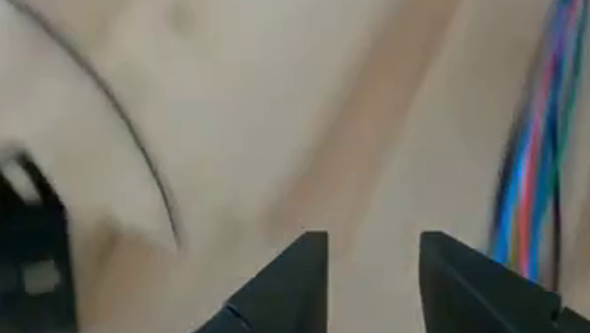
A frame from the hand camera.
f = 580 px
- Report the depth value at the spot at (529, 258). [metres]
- Estimated at 0.216 metres.
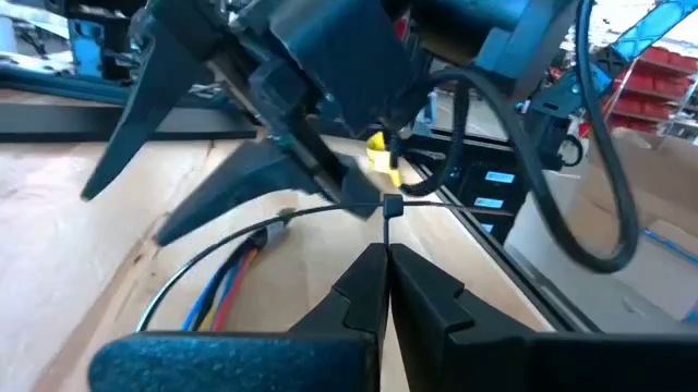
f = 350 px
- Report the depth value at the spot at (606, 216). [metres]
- Estimated at 2.400 metres.
